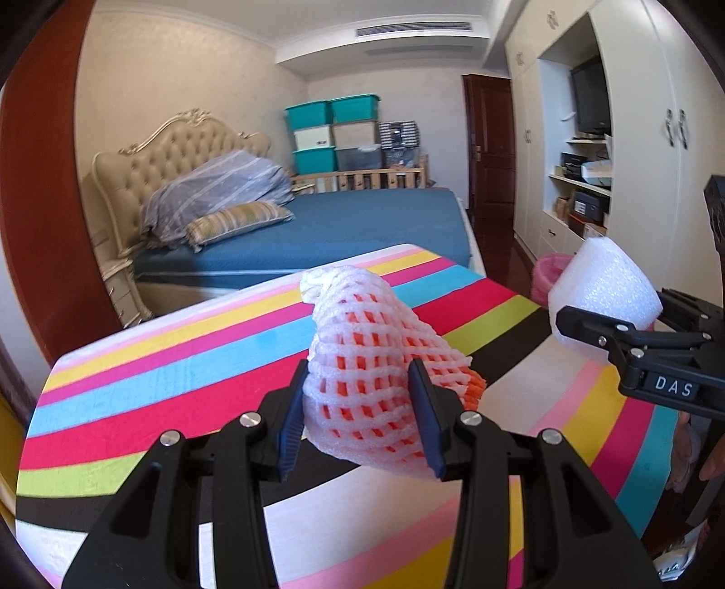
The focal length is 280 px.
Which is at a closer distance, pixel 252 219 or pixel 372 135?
pixel 252 219

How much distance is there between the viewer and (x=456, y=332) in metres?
0.311

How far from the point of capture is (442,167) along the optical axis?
361.5 centimetres

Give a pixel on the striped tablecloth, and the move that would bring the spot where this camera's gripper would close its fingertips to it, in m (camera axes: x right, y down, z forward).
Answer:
(136,385), offset (-0.282, 0.074, 0.121)

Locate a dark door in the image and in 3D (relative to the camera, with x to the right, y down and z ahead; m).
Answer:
(490, 150), at (1.716, -1.991, 3.089)

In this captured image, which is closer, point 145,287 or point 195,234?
point 195,234

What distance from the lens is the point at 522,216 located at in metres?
2.350

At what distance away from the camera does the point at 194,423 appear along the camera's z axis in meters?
0.214

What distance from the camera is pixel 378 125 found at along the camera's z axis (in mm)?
2860

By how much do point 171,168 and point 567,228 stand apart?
2.760 metres

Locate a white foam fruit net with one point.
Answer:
(363,345)

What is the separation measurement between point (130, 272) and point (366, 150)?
9.114ft

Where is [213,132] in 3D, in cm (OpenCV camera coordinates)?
(-131.8, -147.2, 189.9)

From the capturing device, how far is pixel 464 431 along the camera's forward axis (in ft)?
0.228

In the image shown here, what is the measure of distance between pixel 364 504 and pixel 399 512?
0.025m

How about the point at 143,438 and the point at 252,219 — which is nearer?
the point at 143,438

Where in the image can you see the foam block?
[603,281]

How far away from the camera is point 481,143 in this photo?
10.108 feet

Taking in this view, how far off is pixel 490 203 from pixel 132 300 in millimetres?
4046

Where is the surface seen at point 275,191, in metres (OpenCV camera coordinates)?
(-0.693, -0.853, 2.039)

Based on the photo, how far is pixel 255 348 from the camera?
314mm
